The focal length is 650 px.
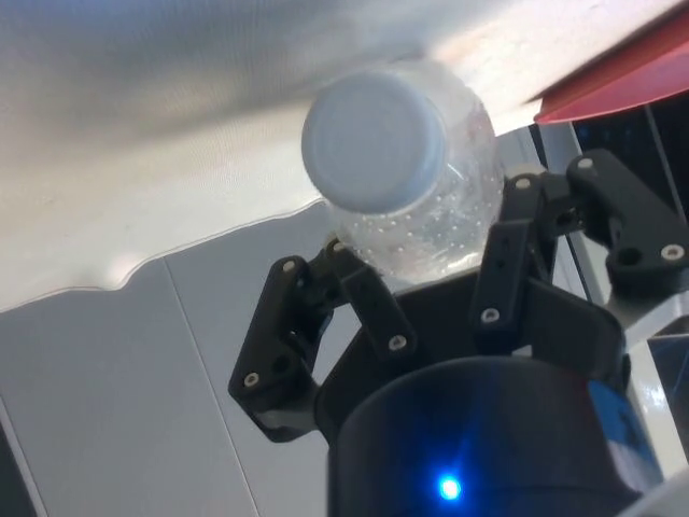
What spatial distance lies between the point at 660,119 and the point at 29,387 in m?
1.885

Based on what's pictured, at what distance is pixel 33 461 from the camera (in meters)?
1.321

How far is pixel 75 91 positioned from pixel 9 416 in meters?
1.365

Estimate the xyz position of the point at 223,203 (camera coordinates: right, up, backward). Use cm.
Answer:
(-8.6, 4.7, -45.4)

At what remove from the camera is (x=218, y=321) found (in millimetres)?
1334

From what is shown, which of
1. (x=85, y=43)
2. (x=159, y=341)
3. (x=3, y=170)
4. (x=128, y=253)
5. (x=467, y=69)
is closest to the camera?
(x=85, y=43)

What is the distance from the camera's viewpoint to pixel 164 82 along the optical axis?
15.5cm

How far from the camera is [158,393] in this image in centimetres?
133.5

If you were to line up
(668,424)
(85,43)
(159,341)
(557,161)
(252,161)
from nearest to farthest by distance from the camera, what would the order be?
(85,43), (252,161), (159,341), (557,161), (668,424)

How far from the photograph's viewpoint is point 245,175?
14.03 inches

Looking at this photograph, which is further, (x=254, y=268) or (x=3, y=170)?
(x=254, y=268)

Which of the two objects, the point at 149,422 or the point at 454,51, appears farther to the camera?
the point at 149,422

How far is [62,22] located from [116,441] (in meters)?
1.354

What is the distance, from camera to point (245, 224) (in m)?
0.720

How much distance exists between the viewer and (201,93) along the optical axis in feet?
0.573

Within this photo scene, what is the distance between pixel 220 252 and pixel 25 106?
1.204m

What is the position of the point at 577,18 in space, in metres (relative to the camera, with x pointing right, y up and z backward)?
(0.089, 0.097, -0.255)

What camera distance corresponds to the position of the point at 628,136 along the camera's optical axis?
202.7cm

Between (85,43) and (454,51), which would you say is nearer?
(85,43)

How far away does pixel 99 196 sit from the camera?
0.270 meters

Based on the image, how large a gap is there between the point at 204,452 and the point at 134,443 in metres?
0.141

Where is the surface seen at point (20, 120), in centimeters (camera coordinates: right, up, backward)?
(-7.2, 3.3, -14.6)

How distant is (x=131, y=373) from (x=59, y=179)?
1.188 m
